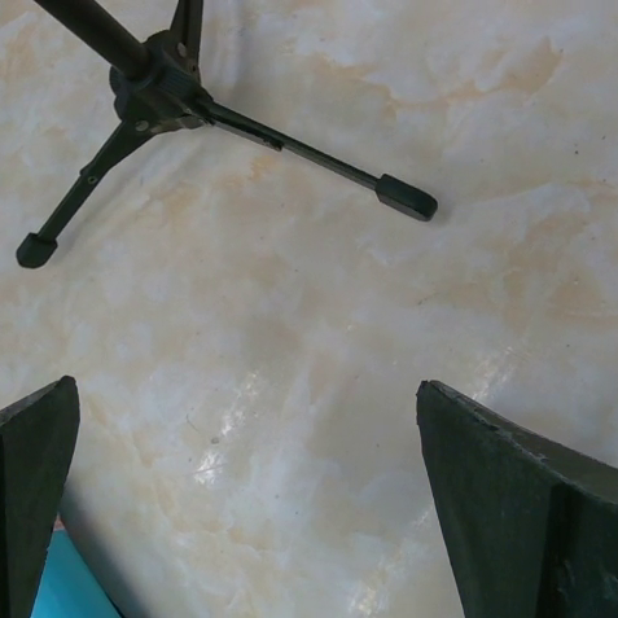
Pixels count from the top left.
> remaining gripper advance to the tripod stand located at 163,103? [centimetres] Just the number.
13.8
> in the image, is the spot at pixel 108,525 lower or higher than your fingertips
lower
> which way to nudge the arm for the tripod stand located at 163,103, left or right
left
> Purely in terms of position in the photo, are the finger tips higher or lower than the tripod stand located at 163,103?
lower
